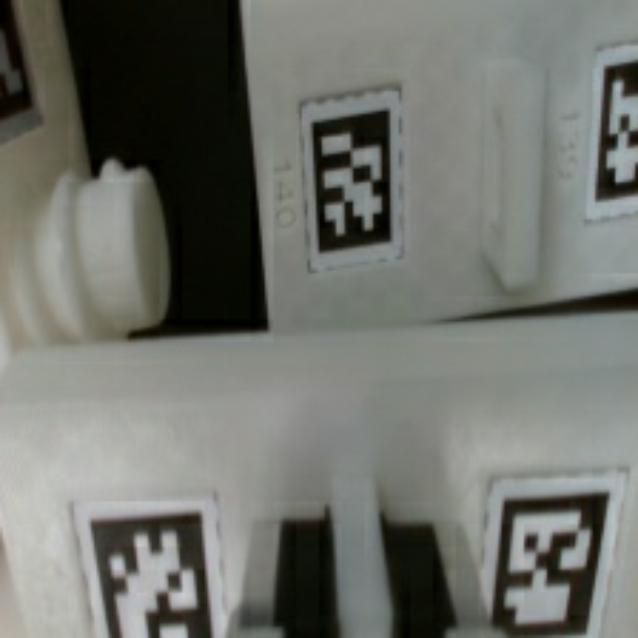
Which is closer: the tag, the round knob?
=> the round knob
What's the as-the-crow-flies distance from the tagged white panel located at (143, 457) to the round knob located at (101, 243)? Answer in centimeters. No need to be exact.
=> 3 cm
